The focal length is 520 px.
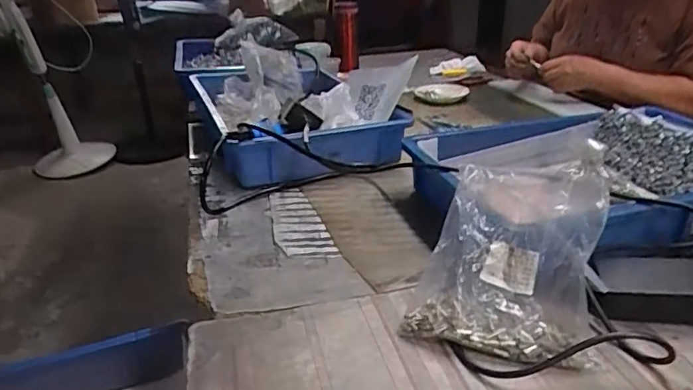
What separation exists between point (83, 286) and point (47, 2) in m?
0.94

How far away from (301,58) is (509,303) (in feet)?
2.90

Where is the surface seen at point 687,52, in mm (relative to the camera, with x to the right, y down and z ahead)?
(620, -259, 952)

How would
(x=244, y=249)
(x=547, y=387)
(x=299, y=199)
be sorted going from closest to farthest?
(x=547, y=387)
(x=244, y=249)
(x=299, y=199)

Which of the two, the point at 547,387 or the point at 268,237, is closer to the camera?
the point at 547,387

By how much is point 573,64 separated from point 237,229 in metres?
0.76

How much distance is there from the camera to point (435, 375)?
42.9 centimetres

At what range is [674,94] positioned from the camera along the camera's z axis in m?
0.99

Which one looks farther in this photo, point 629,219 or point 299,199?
point 299,199

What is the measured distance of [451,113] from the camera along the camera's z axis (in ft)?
3.53

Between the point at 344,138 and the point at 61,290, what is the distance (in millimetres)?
1155

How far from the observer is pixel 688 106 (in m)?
0.98

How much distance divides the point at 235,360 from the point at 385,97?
0.56m

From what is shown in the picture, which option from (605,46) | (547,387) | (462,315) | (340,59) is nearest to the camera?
(547,387)

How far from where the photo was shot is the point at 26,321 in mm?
1370

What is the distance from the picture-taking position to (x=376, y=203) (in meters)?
0.71

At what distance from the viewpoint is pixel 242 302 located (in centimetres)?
51.5

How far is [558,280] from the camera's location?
1.471 ft

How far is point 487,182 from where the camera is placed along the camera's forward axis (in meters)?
0.50

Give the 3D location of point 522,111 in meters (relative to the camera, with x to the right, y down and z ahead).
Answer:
(0.375, -0.177, 1.113)

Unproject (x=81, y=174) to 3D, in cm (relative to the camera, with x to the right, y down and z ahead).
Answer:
(-105.8, -8.1, 208.8)

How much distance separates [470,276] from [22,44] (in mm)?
2018

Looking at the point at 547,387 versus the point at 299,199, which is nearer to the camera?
the point at 547,387
